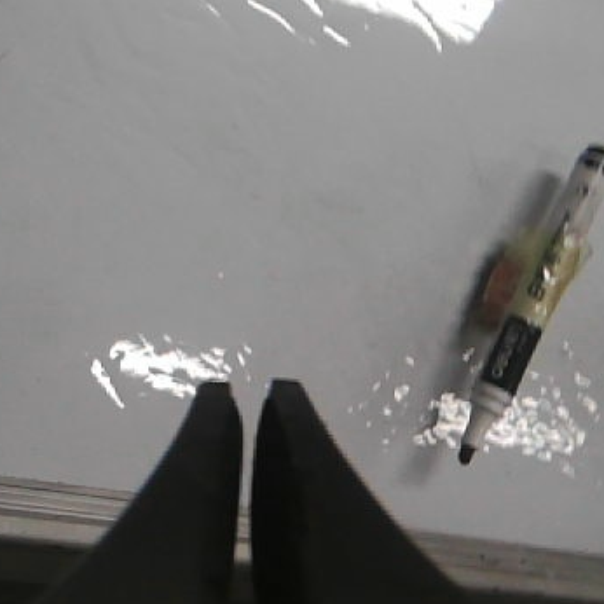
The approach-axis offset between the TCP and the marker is nineteen centimetres.
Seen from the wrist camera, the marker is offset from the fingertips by eleven centimetres to the right.
